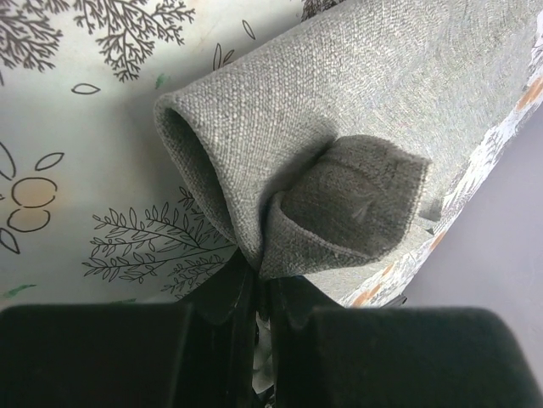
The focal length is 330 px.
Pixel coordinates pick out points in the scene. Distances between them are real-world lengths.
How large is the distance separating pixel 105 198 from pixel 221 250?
6.3 centimetres

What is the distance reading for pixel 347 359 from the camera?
3.2cm

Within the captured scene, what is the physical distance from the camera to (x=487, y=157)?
41.5 centimetres

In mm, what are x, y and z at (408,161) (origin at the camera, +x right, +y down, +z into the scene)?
(38, -12, 87)

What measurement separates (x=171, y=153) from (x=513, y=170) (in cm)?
57.7

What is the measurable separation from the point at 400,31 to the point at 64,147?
108 mm

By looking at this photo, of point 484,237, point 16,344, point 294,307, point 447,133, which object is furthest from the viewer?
point 484,237

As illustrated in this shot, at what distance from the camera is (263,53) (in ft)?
0.294

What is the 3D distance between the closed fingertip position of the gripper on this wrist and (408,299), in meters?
0.583

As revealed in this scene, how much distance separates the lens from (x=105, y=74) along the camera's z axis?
7.6cm

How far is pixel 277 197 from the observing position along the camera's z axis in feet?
0.346

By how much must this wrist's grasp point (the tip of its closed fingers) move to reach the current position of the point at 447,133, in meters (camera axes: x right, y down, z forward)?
(0.124, -0.068, 0.072)

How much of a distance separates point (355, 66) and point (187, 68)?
0.051m

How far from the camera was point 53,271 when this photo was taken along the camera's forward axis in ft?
0.317

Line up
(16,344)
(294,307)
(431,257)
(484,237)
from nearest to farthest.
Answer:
(16,344)
(294,307)
(484,237)
(431,257)

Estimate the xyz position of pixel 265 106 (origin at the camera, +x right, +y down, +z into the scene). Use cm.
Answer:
(0.0, -2.6, 8.6)

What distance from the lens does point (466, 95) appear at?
0.208m

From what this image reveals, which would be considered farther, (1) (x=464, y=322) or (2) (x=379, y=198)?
(2) (x=379, y=198)

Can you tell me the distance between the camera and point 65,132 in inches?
3.06

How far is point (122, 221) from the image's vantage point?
0.339 feet

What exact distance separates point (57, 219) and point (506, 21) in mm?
250

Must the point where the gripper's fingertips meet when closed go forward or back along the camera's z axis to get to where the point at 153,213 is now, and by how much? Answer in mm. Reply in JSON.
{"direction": "back", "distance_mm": 40}

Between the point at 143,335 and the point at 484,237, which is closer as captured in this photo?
the point at 143,335

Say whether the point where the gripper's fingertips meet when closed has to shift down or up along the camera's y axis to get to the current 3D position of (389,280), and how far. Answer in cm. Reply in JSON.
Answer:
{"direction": "down", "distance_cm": 8.2}

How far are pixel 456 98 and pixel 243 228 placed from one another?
173mm

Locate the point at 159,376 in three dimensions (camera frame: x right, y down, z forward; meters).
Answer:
(-0.011, 0.017, 0.034)

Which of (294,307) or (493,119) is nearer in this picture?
(294,307)
